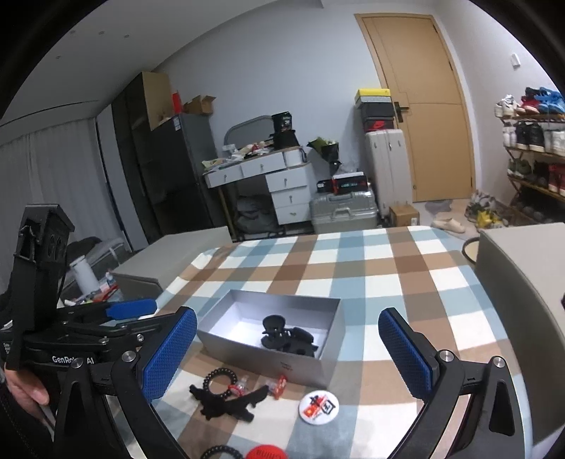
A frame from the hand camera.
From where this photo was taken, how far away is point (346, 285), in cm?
38.4 cm, roughly.
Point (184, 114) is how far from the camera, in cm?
168.8 cm, roughly.
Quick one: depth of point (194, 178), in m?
The camera is 1.899 m from point (194, 178).
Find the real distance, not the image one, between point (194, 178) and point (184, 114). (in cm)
It comes to 68.5 cm.
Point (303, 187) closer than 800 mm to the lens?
no
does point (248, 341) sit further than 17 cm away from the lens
yes
